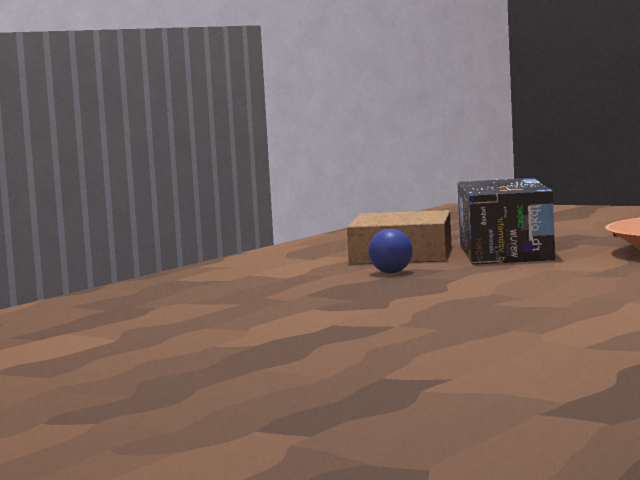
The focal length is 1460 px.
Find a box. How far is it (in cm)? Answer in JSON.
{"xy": [506, 221], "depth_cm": 133.3}
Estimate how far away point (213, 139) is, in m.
1.930
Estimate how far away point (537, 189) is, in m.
1.344
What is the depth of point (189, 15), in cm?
401.8
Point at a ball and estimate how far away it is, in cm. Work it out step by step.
Pixel: (390, 251)
Endpoints: (375, 235), (406, 266)
Apparent span = √((406 − 375)² + (266 − 235)²) = 44 px
Actual span ≈ 3.9 cm
Depth = focal length × actual span / apparent span = 1460 × 3.9 / 44 = 129.4 cm
